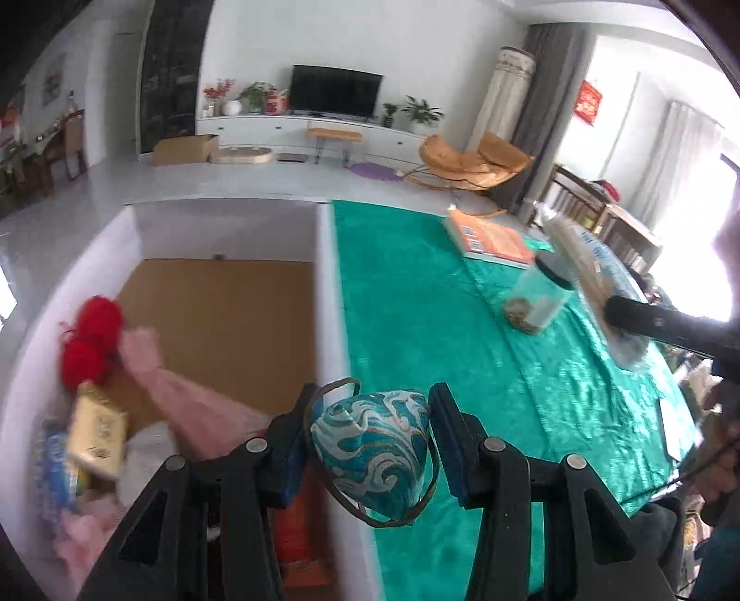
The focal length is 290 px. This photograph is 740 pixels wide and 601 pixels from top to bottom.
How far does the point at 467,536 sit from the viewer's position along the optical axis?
0.198 metres

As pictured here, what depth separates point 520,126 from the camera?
2.011 meters

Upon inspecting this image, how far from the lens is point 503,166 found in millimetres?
1899

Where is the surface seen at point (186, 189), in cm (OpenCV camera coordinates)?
(-134.3, -91.7, 157.1)

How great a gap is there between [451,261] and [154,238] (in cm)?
49.3

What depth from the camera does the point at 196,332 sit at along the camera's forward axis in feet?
0.917

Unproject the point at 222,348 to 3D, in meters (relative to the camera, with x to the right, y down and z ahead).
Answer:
(-0.165, 0.034, 0.279)

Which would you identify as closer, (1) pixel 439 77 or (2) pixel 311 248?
(2) pixel 311 248

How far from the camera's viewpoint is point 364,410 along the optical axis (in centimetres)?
9.5

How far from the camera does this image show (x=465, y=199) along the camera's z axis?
230.3 cm

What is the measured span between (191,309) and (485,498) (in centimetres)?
34.9

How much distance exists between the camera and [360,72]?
1.893 m

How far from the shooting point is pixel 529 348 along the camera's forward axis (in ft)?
1.294

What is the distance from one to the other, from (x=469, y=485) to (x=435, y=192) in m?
2.499

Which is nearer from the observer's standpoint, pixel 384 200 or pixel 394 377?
pixel 394 377

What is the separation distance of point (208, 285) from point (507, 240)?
603mm

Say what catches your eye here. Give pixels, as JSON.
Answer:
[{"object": "white cardboard box", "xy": [326, 296]}, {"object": "brown cord", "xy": [381, 523]}]

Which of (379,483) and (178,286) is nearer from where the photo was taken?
(379,483)
